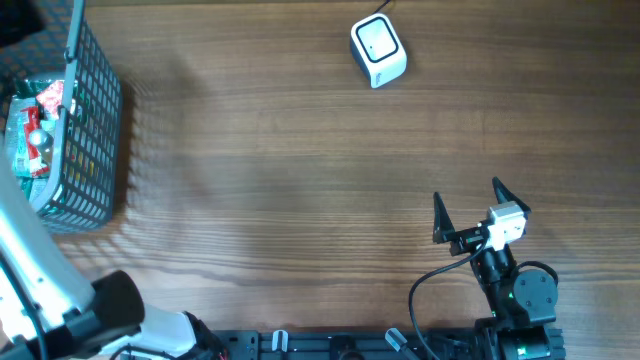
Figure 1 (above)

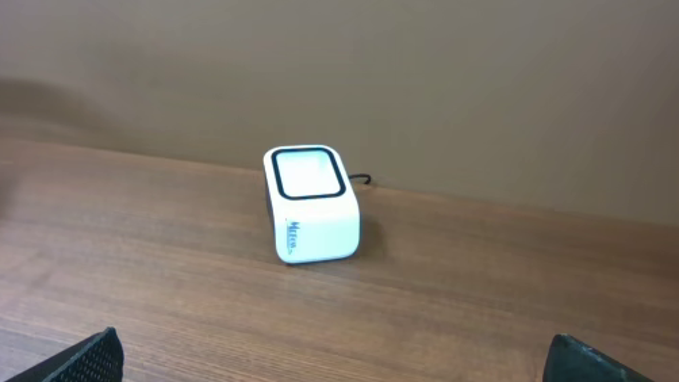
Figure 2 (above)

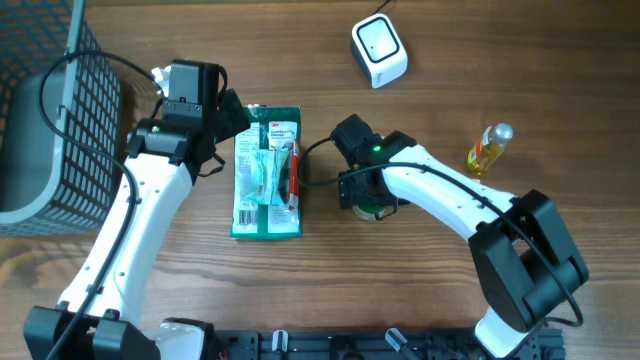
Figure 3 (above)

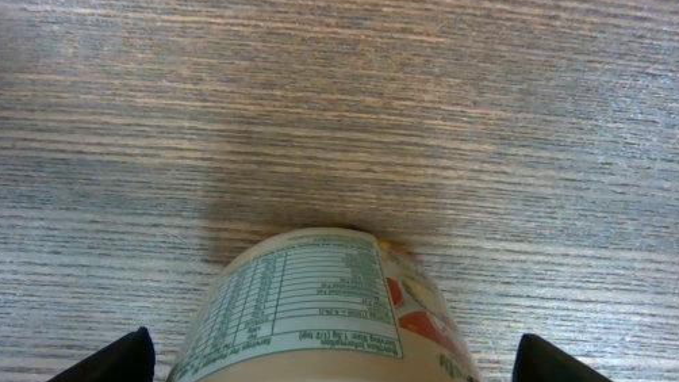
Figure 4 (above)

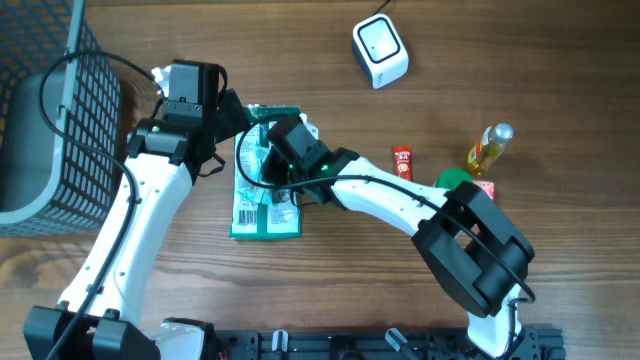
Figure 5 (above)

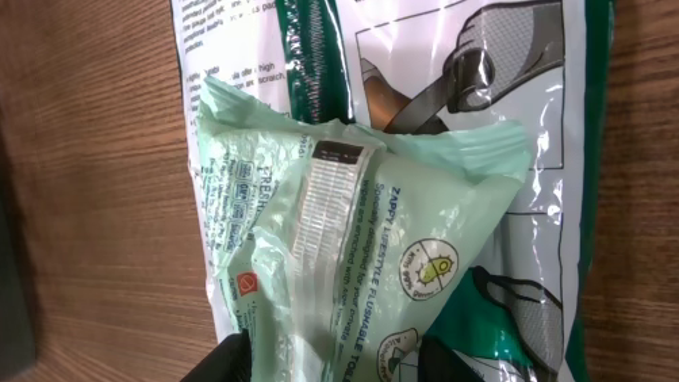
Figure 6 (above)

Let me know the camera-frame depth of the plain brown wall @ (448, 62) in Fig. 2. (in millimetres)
~554 millimeters

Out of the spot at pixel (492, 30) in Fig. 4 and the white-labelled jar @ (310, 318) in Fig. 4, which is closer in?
the white-labelled jar @ (310, 318) in Fig. 4

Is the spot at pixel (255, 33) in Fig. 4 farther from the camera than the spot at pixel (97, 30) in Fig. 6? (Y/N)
N

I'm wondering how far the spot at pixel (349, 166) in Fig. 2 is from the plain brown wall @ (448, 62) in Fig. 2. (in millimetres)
~199 millimeters

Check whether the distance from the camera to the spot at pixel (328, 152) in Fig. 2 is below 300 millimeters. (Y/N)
N

